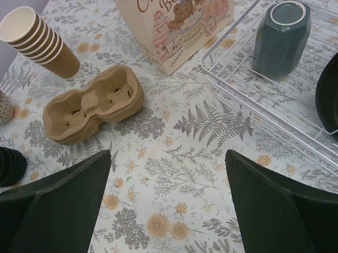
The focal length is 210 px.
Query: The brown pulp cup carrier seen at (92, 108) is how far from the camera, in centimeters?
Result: 41.6 cm
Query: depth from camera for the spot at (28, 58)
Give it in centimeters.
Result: 44.8 cm
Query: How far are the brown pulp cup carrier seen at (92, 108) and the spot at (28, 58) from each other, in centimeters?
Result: 19.3 cm
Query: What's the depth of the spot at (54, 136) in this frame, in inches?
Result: 16.3 in
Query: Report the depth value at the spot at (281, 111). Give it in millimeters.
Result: 392 mm
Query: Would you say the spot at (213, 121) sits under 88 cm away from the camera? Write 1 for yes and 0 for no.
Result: 1
